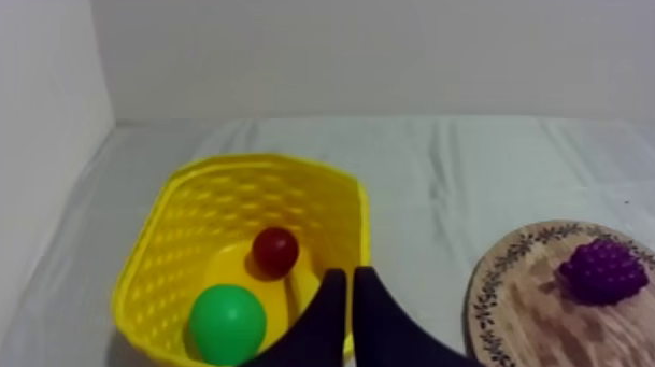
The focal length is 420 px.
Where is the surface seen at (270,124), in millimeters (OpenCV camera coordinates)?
(-89, -92, 643)

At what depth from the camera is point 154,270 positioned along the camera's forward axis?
31.7 cm

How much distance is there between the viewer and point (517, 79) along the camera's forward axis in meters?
0.616

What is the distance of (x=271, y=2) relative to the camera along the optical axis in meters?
0.551

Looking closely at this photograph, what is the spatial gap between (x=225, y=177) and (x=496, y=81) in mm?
460

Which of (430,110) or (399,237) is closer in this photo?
(399,237)

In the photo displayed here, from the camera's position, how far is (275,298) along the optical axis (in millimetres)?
391

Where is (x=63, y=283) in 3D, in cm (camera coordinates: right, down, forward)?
(-30.2, 11.3, 39.6)

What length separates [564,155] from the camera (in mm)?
561

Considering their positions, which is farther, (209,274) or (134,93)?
(134,93)

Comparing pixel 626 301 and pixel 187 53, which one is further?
pixel 187 53

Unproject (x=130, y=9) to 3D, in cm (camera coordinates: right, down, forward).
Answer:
(-30.0, -26.4, 54.2)

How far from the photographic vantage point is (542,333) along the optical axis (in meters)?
0.336

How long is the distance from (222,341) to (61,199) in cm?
35.0

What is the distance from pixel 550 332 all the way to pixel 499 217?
0.166 m

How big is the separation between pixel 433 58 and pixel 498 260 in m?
0.336

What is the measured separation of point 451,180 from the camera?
0.528 meters

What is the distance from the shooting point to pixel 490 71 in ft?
2.008

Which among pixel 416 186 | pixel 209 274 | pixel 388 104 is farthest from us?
pixel 388 104

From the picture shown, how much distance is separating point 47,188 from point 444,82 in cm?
59.8

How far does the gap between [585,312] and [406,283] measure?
193 millimetres

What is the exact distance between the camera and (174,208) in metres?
0.366

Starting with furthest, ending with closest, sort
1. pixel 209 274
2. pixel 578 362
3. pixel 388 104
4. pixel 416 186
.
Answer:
pixel 388 104 > pixel 416 186 > pixel 209 274 > pixel 578 362
